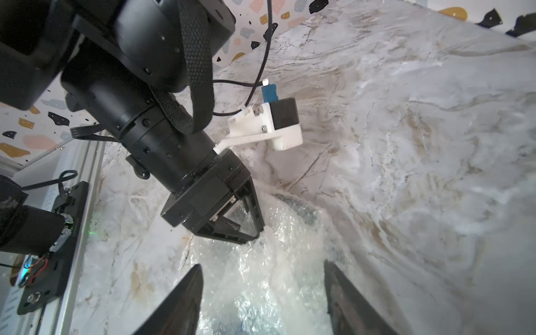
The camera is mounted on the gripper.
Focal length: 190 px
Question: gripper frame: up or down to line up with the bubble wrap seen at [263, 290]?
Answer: down

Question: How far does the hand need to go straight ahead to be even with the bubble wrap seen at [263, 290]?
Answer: 4.1 centimeters

